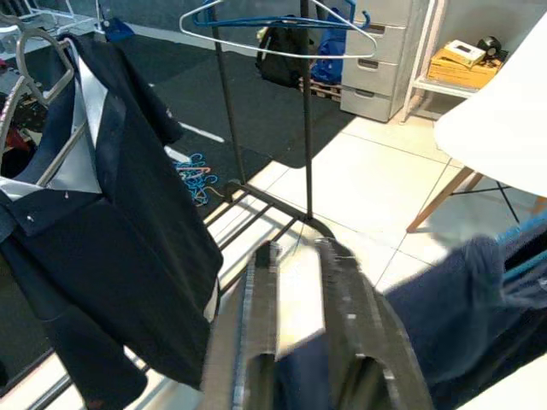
true distance the spot at 120,63 to the spot at 527,74 = 1052 mm
the spot at 242,251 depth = 1205 mm
camera range to the spot at 317,215 = 1314 mm
additional distance the spot at 398,205 beyond the spot at 534,172 = 505 mm
range the spot at 534,172 to the spot at 398,205 = 535 mm
the spot at 120,63 or the spot at 527,74 in front = the spot at 120,63
